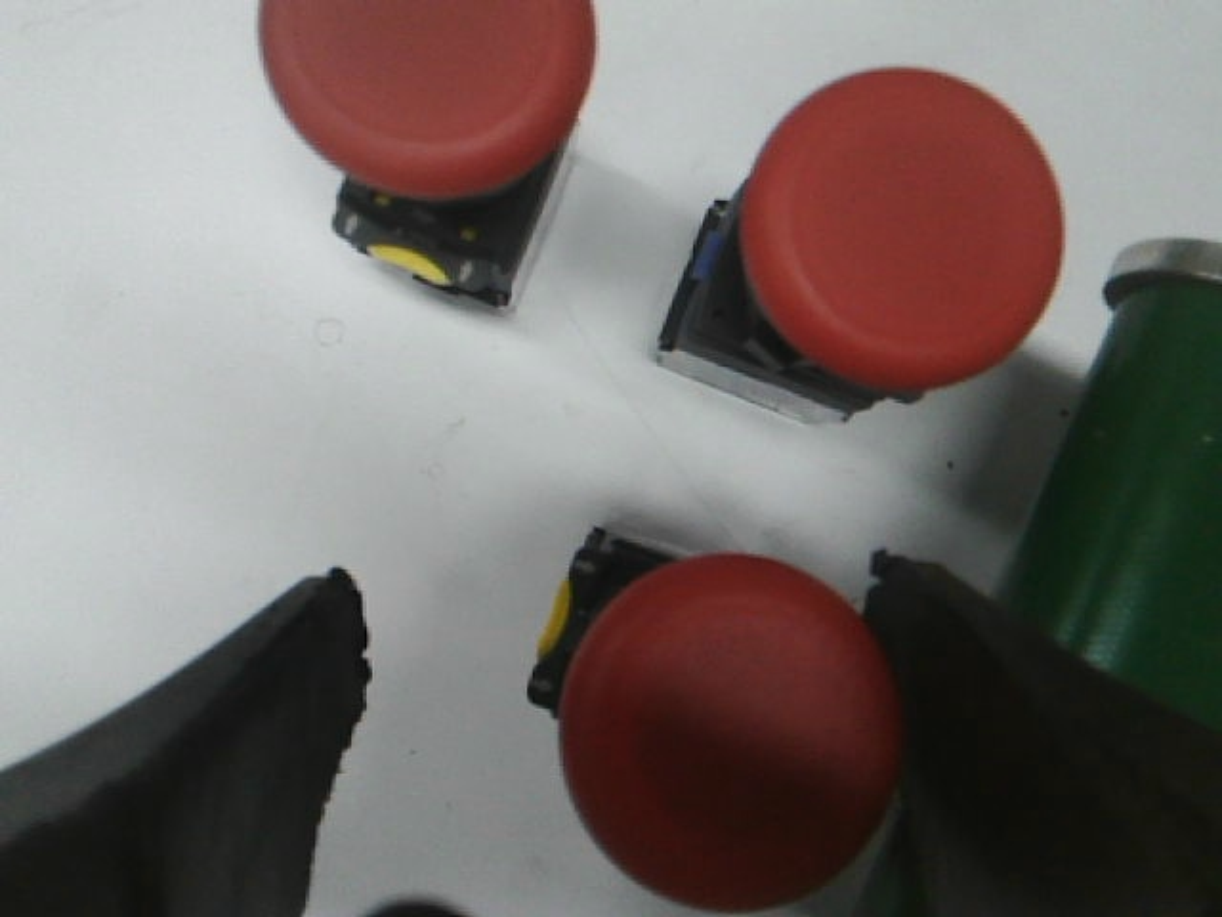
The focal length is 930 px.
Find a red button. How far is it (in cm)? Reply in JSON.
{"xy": [732, 705], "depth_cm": 10.3}
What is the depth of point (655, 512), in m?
0.180
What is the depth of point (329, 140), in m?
0.106
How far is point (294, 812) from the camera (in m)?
0.101
